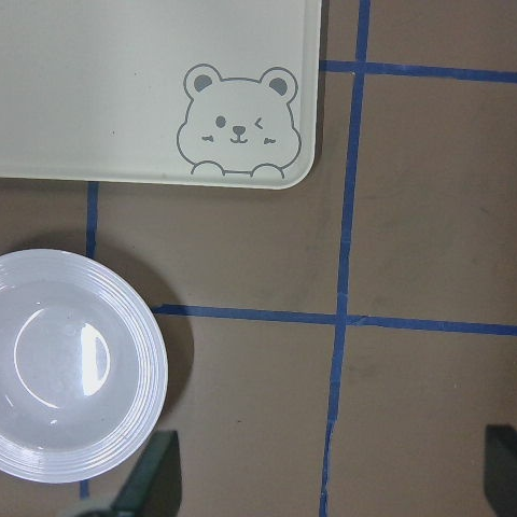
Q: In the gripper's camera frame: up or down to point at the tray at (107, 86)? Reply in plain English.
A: Looks like up.
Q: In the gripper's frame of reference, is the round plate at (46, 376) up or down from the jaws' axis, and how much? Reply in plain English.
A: Go 9.2 centimeters down.
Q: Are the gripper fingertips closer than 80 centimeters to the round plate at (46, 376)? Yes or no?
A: yes
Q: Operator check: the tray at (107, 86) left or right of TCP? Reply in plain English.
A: Left, that's it.
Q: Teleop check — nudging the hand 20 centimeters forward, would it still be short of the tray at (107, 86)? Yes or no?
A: yes
